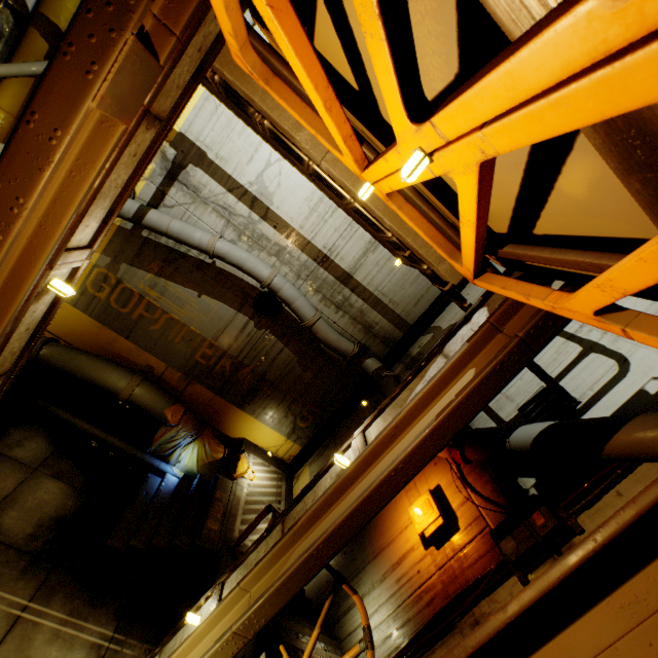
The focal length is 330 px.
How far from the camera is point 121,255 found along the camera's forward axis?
8750 millimetres

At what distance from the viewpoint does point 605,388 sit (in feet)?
15.3

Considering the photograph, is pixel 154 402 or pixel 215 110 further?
pixel 154 402

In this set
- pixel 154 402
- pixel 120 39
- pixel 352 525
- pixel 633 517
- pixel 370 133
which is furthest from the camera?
pixel 154 402

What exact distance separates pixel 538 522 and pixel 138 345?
32.7ft

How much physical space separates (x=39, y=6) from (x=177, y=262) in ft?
18.8

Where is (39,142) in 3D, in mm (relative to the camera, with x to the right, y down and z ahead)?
(-1721, -1109, 1956)

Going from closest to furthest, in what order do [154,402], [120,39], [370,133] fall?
[120,39] < [370,133] < [154,402]

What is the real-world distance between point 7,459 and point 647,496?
1001cm

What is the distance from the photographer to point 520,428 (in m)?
4.75

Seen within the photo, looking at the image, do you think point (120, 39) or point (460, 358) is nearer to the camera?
point (120, 39)

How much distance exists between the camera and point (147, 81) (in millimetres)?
2215

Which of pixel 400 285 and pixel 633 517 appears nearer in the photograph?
pixel 633 517

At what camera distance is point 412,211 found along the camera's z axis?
253 cm

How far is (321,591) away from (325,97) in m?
8.24

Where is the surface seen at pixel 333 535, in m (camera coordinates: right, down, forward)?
(0.04, 1.94, 3.10)

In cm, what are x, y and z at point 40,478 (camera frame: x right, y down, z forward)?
(-616, 319, 702)

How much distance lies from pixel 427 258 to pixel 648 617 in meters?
3.04

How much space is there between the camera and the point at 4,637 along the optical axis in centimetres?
501

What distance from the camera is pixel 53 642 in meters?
5.30

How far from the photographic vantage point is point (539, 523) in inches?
156

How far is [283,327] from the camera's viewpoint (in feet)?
32.0

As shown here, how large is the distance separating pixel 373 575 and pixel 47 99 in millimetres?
7422
